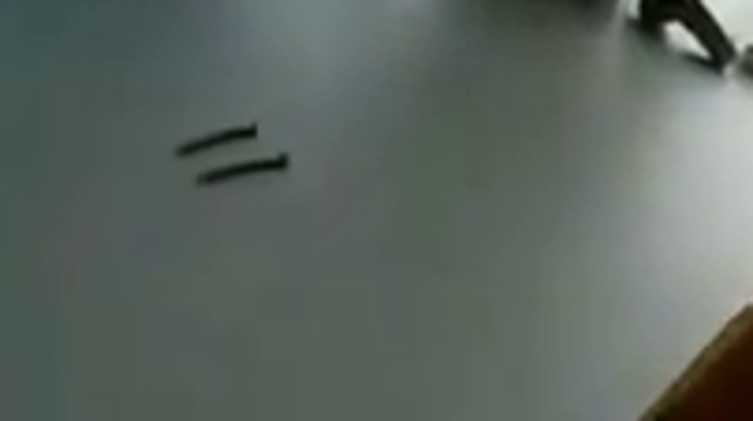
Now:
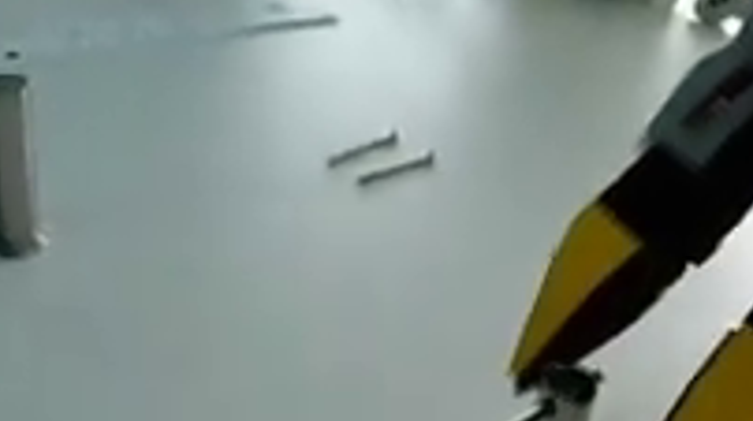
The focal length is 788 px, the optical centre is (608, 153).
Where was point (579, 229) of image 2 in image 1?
moved
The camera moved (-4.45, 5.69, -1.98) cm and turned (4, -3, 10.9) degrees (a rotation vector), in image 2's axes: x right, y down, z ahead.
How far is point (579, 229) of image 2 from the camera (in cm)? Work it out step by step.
In image 1: it moved, so can't triangulate
Depth ≈ 19.6 cm
